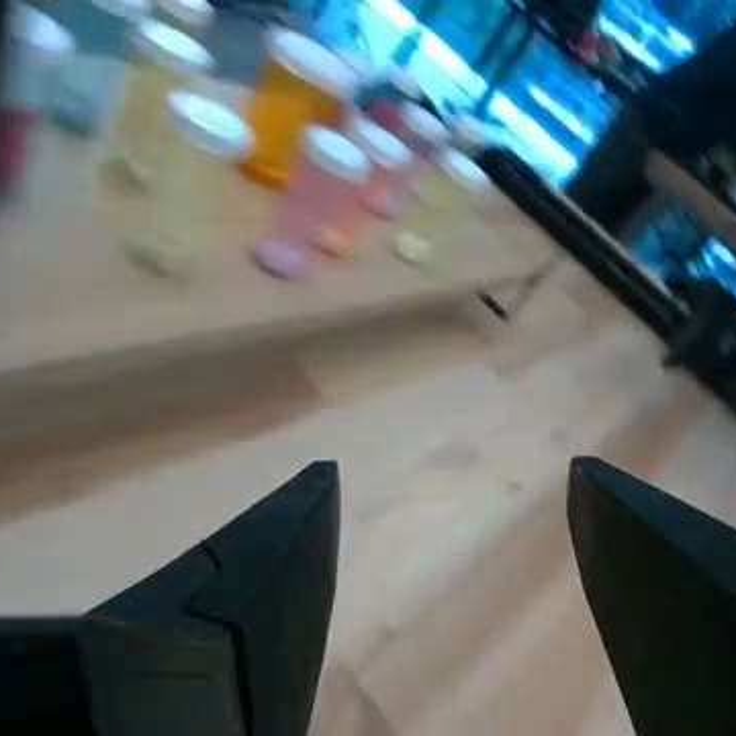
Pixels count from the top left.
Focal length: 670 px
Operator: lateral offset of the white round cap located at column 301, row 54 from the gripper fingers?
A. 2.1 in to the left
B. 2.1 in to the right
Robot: A.
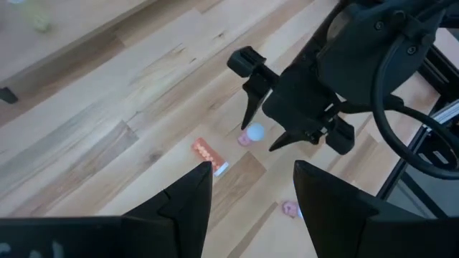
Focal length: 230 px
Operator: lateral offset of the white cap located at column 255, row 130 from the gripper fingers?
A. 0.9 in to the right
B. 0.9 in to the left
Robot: A.
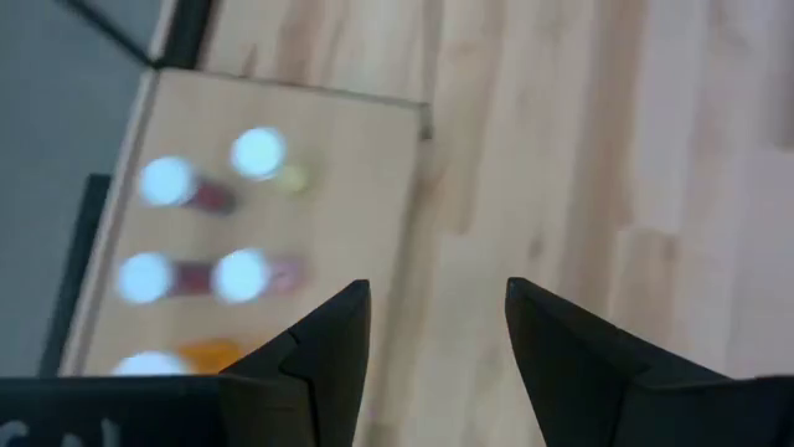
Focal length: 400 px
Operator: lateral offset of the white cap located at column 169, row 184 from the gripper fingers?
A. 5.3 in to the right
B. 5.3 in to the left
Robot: B.
